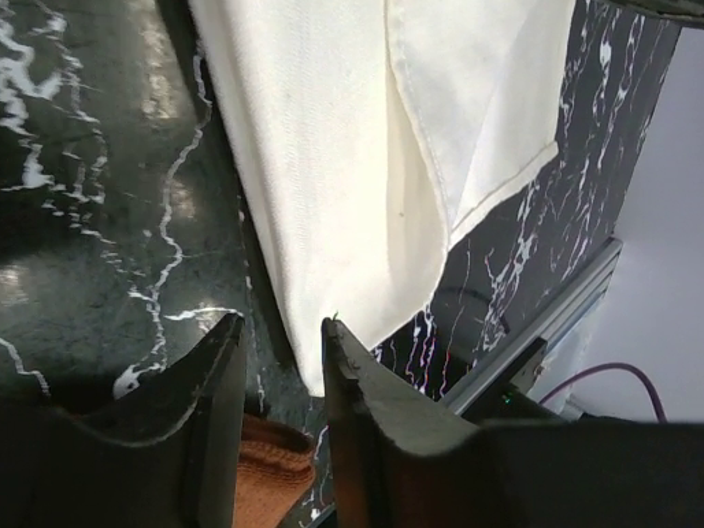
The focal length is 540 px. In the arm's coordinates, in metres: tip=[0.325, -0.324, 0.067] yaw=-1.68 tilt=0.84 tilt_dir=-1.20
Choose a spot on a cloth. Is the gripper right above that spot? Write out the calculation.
Cloth: at (388, 63)
Where the gripper would land: (176, 258)
Gap right in the picture ≈ 0.103 m
Gap up in the picture ≈ 0.054 m
Picture right, in the arm's axes = (cos(yaw), sin(yaw)) = (cos(-1.68), sin(-1.68)) = (-0.109, -0.994)
Picture up, in the arm's axes = (-sin(yaw), cos(yaw)) = (0.994, -0.109)
Move = gap right × picture right + gap up × picture up = 0.103 × (-0.109, -0.994) + 0.054 × (0.994, -0.109) = (0.042, -0.108) m
New position = tip + move = (0.325, -0.324) + (0.042, -0.108) = (0.367, -0.432) m
Length of the move = √(0.042² + (-0.108)²) = 0.116 m
Lined up (within 0.02 m)? 0.116 ≥ 0.02, so no
